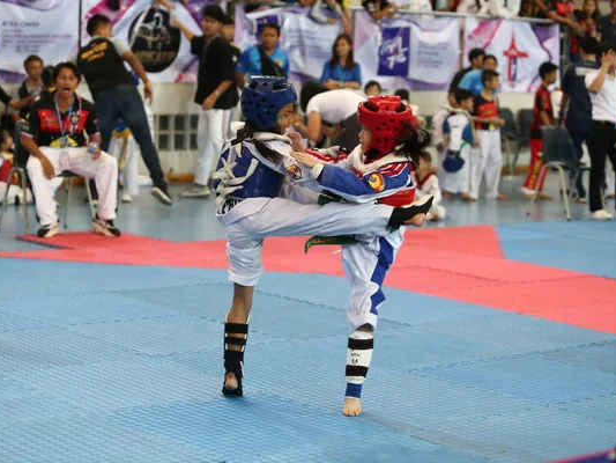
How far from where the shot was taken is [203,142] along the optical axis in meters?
13.1

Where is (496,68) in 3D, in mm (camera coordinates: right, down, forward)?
(2735, -2357, 16135)

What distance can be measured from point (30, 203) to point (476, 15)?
7.52 metres

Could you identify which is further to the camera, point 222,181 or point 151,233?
point 151,233

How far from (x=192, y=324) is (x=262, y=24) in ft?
26.5

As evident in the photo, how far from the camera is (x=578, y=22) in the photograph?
17703 mm

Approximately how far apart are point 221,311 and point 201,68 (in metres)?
6.29

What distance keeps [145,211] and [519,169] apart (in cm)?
790

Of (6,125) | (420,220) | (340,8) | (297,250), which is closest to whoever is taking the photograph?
(420,220)

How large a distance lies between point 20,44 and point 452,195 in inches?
220

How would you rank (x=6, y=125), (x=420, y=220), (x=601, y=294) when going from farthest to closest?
(x=6, y=125), (x=601, y=294), (x=420, y=220)

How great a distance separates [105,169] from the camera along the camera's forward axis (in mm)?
10064

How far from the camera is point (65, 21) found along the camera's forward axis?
510 inches

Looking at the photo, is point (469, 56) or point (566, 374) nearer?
point (566, 374)

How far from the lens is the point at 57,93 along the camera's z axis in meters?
9.95

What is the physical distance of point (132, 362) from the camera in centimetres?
584

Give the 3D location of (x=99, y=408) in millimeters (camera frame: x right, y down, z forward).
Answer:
(-936, 793, 4997)

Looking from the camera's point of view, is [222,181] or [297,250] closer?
[222,181]

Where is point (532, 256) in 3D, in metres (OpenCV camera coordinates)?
(1.99, 0.22, 9.88)

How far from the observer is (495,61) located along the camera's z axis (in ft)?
47.7

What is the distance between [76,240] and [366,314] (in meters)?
5.46

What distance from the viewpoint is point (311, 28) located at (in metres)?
14.7

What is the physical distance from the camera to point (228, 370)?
5.21 m
